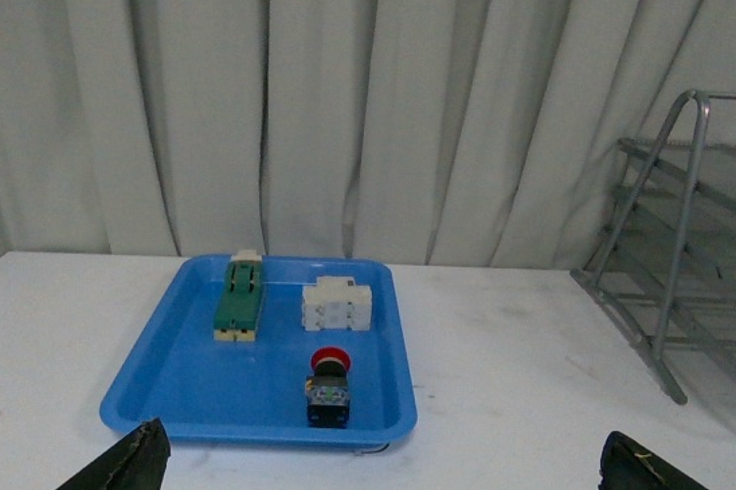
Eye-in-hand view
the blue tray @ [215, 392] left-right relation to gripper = left
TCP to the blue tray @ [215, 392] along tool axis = 13 inches
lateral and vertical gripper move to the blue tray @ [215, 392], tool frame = left 4 inches and down 10 inches
